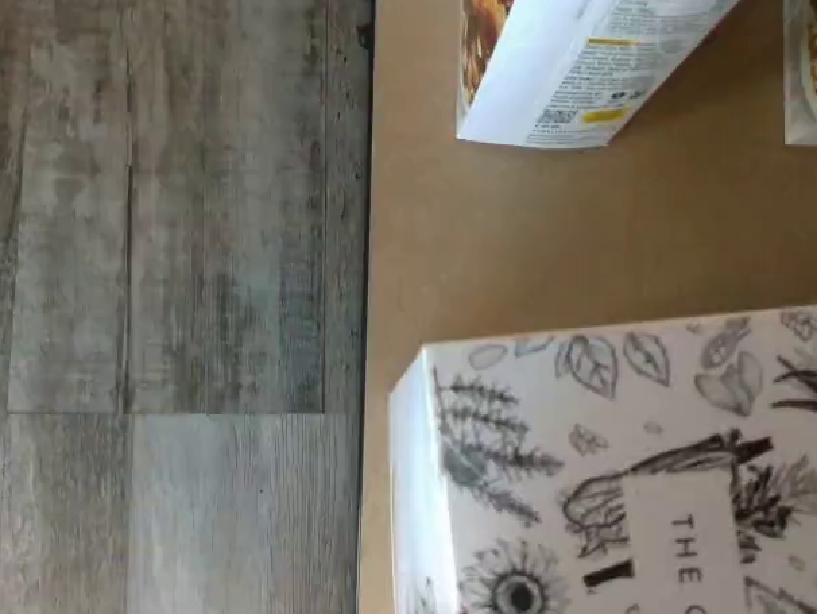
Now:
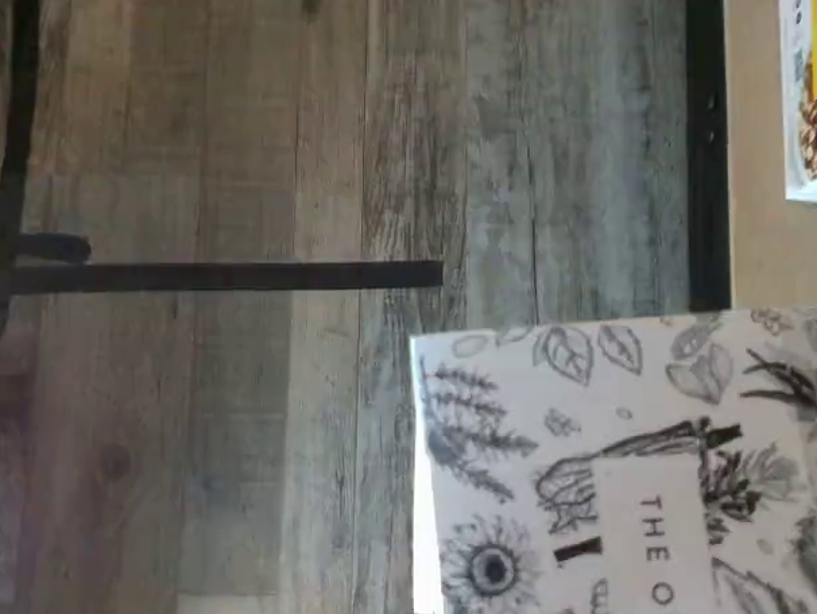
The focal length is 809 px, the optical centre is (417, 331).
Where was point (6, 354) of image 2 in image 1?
out of view
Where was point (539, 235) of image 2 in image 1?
[142, 190]
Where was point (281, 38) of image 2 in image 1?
out of view
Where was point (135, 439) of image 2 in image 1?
out of view
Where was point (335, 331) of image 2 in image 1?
out of view
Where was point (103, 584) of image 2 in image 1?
out of view
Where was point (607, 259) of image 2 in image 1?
[244, 228]
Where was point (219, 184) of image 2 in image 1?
out of view
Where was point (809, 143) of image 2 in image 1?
[465, 40]
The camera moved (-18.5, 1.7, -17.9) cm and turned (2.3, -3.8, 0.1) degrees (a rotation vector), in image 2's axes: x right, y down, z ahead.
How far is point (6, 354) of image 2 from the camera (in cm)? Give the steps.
Same point in image 1: out of view, so can't triangulate
Estimated depth: about 54.4 cm
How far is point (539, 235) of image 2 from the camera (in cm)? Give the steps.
Same point in image 1: (142, 190)
Lens distortion: small
Without the rotation = (142, 190) rotated by (-2.3, 3.8, -0.1) degrees = (202, 226)
Parallax in x = 202 - 539 = -337 px
Pixels from centre = 202 - 417 = -215 px
Depth = (focal length * move right - pixels from centre * move ahead) / parallax = (809 * (-18.5) - (-215) * (-17.9)) / (-337) = (-14966.5 - 3848.5) / (-337) = -18815 / (-337) = 55.8 cm
